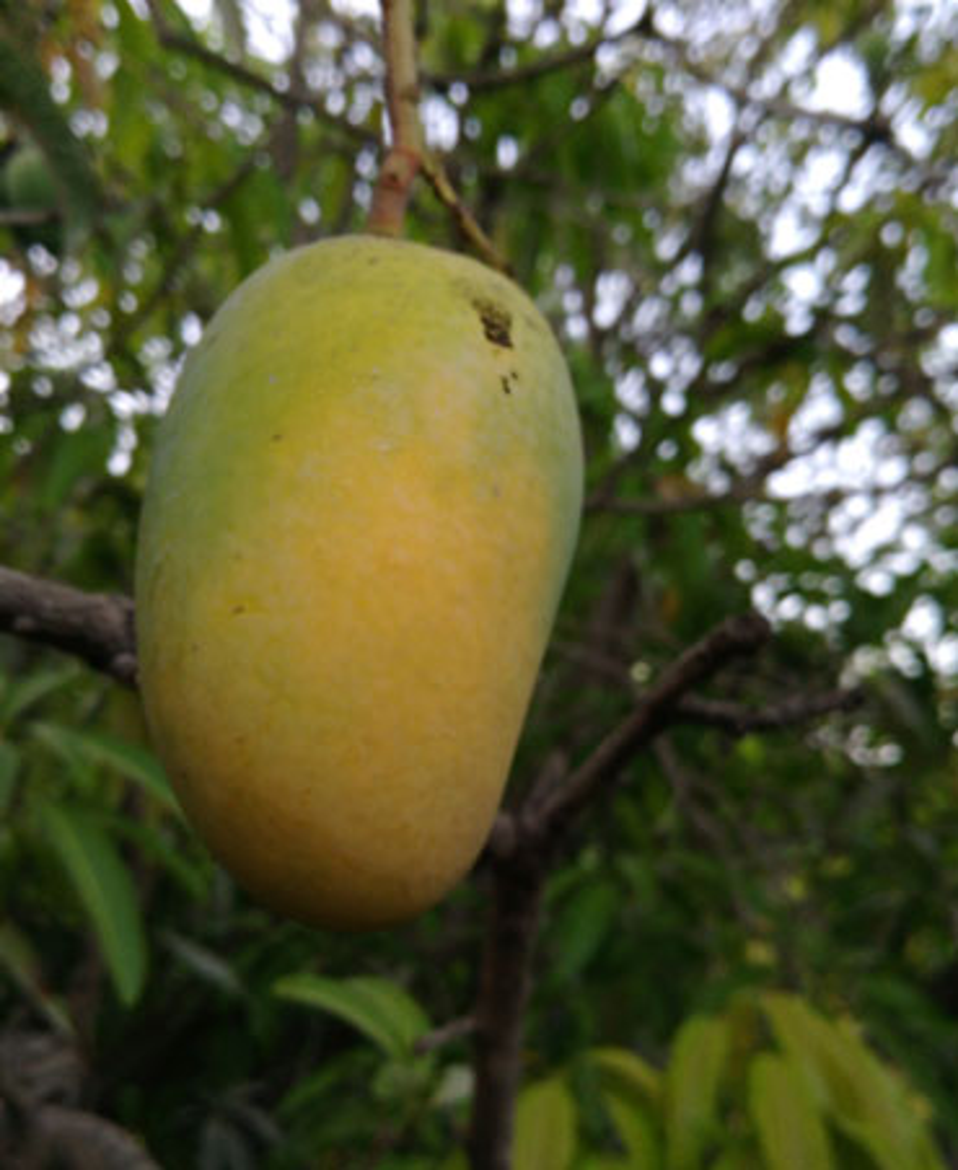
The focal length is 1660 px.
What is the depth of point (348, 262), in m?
0.34
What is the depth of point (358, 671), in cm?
29.9
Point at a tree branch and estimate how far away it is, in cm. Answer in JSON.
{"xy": [640, 726], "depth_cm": 36.2}
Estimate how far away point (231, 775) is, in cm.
29.9
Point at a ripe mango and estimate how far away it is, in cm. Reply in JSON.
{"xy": [356, 573], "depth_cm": 30.1}
